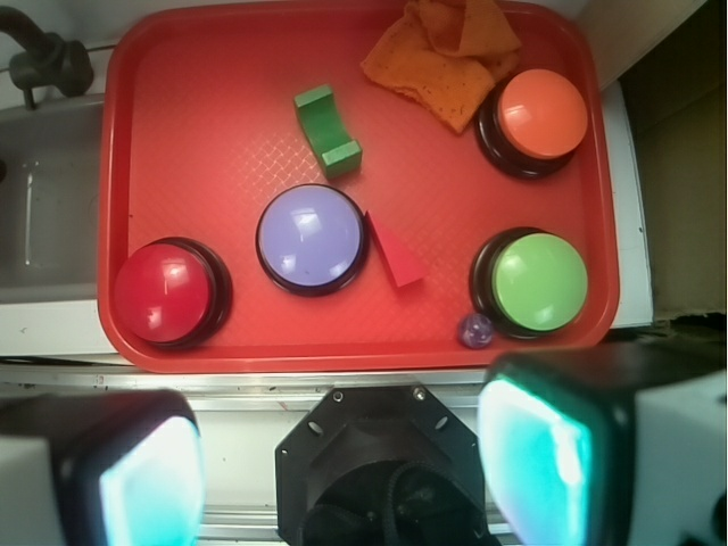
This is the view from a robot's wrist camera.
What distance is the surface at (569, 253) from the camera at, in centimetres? 26 centimetres
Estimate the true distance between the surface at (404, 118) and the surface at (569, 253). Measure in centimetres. 16 centimetres
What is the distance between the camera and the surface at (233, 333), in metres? 0.29 metres
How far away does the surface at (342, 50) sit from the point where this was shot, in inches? 12 inches
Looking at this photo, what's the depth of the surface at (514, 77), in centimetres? 27 centimetres
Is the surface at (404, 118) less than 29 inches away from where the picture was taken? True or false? True
